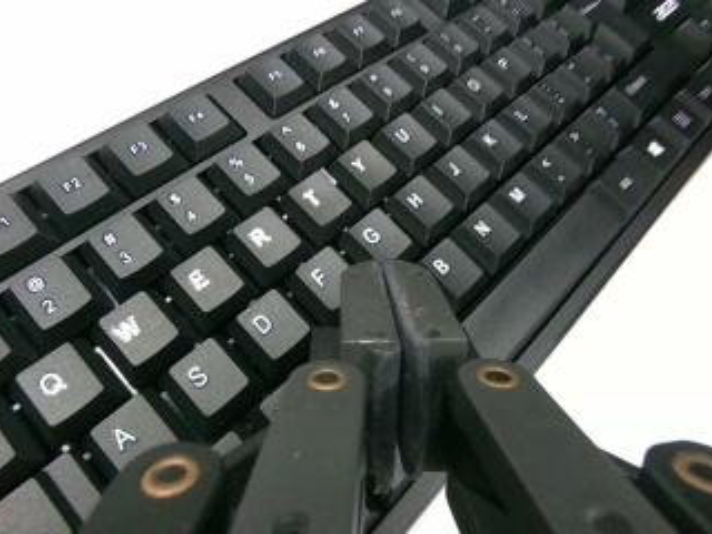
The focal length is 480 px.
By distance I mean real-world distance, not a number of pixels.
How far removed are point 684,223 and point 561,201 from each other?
0.068 meters

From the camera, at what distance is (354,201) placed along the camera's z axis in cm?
14.0

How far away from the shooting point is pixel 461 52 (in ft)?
0.563

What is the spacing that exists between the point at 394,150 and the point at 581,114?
0.246 feet

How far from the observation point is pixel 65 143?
0.149 meters

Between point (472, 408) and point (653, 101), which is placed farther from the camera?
point (653, 101)

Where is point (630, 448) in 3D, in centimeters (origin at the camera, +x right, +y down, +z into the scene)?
(8.0, 5.3, 14.1)

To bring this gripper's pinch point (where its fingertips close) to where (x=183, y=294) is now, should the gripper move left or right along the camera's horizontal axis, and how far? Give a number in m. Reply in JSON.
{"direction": "left", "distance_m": 0.048}

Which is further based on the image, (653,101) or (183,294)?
(653,101)

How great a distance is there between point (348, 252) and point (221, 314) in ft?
0.122

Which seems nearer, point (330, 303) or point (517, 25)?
point (330, 303)

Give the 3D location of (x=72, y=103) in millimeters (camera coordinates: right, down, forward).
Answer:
(-94, -54, 156)

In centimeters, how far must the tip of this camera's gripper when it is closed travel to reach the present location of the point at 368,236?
2.3

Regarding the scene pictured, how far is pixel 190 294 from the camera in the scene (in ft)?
0.371

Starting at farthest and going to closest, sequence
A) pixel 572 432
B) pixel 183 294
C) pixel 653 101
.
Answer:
pixel 653 101, pixel 183 294, pixel 572 432

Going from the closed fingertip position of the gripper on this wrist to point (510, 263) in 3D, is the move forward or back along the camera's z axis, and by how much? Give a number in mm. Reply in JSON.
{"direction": "forward", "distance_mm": 30}

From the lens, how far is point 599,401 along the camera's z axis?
0.481 feet

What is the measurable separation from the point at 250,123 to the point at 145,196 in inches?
1.51

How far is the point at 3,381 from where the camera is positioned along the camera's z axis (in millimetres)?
100

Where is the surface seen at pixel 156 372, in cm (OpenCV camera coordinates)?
(-4.5, 2.4, 10.7)

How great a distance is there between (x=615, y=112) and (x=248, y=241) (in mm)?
142

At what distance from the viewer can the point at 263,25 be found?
0.627 feet

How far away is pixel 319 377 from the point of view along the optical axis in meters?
0.068

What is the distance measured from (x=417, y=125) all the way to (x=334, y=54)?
37 mm

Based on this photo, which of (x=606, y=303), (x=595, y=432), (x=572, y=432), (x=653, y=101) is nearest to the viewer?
(x=572, y=432)

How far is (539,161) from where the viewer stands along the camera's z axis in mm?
158

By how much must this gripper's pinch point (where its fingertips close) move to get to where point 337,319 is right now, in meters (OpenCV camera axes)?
(-0.011, 0.005, 0.007)
